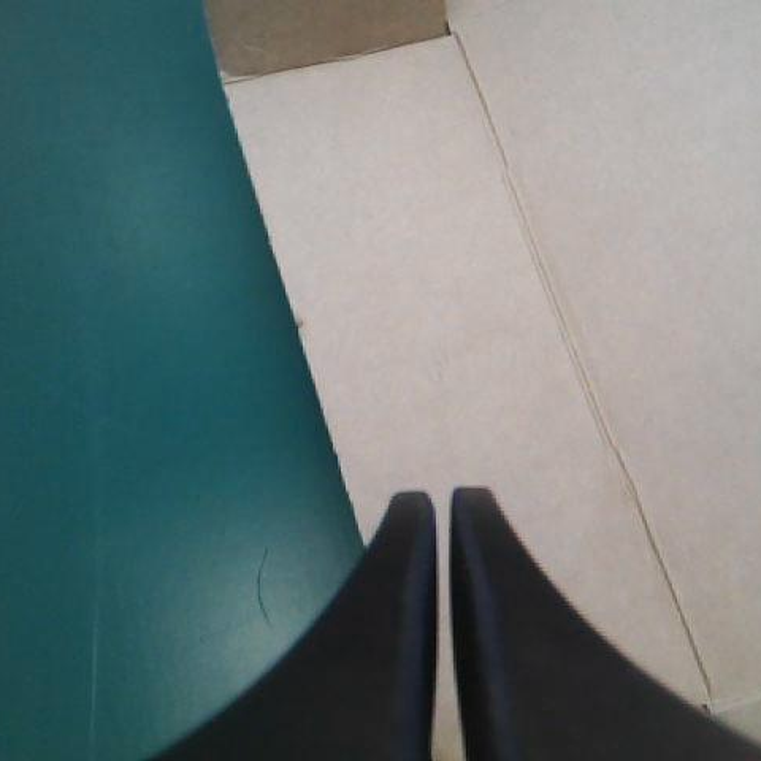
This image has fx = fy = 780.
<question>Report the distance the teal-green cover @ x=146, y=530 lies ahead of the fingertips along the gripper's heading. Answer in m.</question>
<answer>0.179</answer>
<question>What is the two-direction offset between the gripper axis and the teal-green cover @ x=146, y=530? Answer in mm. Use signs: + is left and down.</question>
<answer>[119, 118]</answer>
